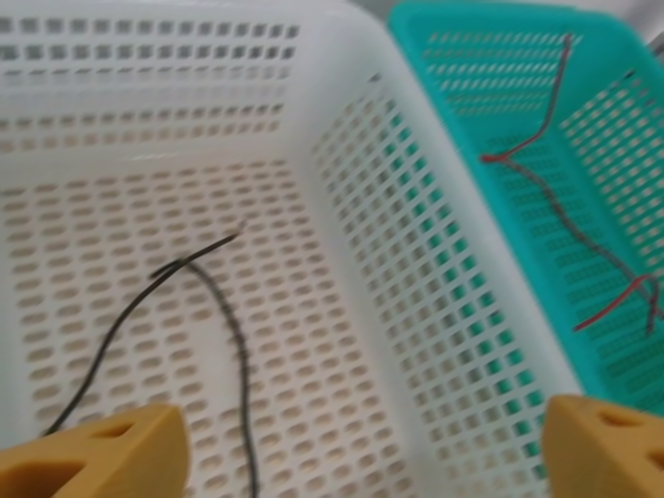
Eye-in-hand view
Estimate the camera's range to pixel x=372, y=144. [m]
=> 0.314 m
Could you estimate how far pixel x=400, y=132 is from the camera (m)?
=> 0.297 m
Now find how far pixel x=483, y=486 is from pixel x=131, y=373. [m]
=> 0.190 m
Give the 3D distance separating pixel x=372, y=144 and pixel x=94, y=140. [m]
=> 0.163 m
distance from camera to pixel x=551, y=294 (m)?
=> 0.257 m
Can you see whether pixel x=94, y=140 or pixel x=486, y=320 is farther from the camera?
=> pixel x=94, y=140
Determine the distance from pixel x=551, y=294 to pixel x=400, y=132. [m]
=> 0.122 m
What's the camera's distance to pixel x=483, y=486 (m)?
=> 0.268 m
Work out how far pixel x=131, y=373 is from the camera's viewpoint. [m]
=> 0.269 m
